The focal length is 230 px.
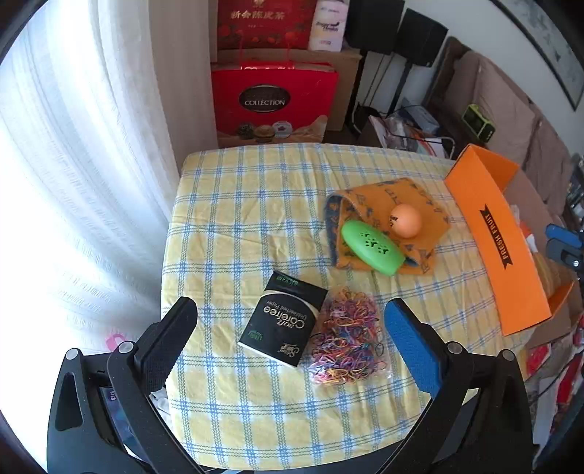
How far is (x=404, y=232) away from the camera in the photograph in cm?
21.9

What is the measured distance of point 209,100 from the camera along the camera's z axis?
34.0 cm

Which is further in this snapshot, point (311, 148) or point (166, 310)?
point (311, 148)

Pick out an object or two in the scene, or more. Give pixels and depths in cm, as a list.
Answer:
- table (226, 204): 26.0 cm

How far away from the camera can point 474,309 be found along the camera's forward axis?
213 mm

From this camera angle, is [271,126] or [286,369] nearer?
[286,369]

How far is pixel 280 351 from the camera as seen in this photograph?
161 mm

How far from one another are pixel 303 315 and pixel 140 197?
0.253 metres

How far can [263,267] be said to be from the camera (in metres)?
0.224

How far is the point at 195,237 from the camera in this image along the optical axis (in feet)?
0.769

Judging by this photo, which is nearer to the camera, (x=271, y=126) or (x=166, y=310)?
(x=166, y=310)

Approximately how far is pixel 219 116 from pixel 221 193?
12.36 inches

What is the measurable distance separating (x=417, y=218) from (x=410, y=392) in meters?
0.185

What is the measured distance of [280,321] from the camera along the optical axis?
6.81 inches

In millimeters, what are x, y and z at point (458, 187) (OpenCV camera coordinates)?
(286, -82, 301)

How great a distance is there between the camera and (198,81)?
290 mm

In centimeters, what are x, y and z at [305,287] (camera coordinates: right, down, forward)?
(1.3, 4.4, 18.9)

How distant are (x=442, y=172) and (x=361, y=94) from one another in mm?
710
